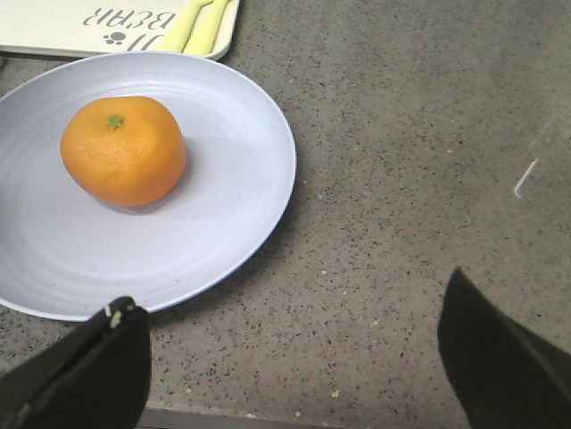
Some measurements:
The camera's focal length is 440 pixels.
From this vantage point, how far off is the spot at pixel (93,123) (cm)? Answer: Roughly 27.0 cm from the viewpoint.
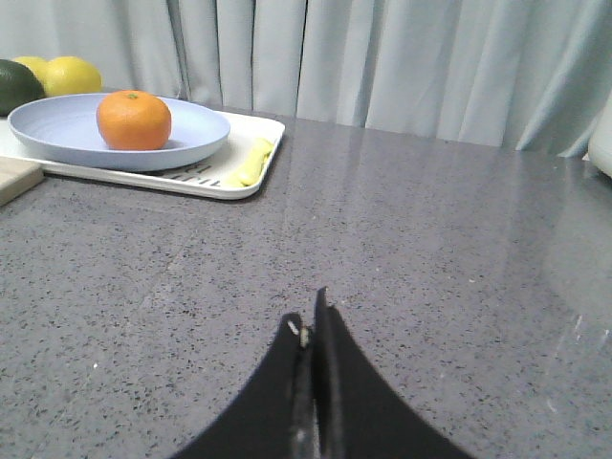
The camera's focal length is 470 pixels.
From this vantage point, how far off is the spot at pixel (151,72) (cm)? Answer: Roughly 76.1 cm from the viewpoint.
